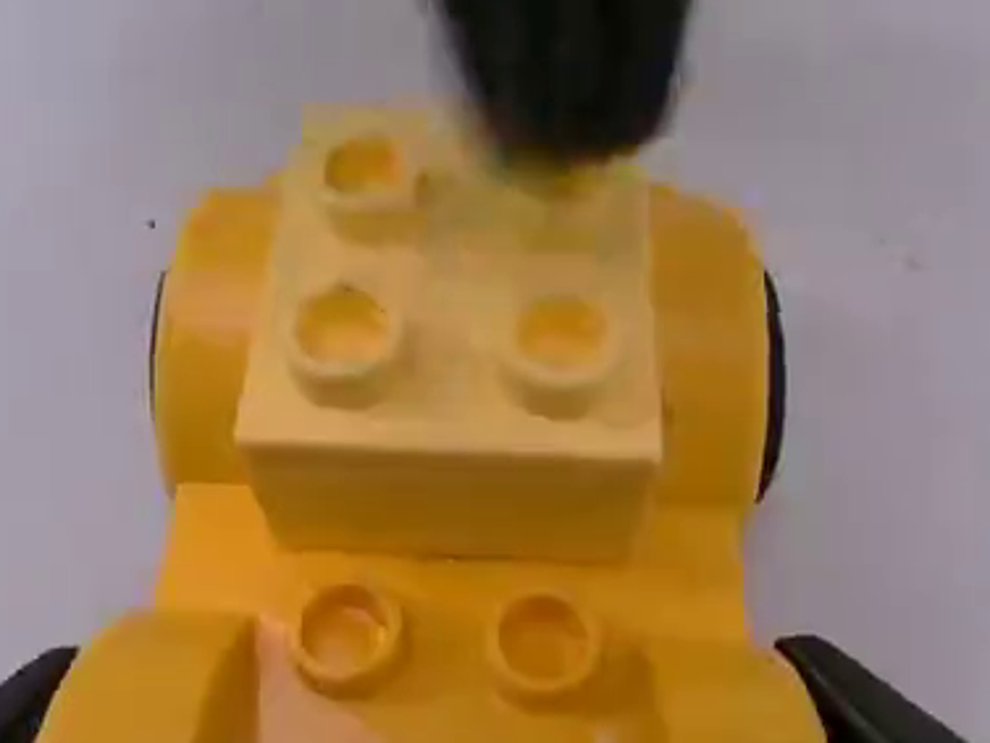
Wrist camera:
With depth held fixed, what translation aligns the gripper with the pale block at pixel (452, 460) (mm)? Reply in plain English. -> Before approaching the pale block at pixel (452, 460), the arm must first move 1 mm right and 29 mm up.
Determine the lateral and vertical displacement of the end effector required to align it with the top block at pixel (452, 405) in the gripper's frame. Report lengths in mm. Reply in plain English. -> Relative to where the gripper currently aims, the top block at pixel (452, 405) lies 1 mm right and 33 mm up.
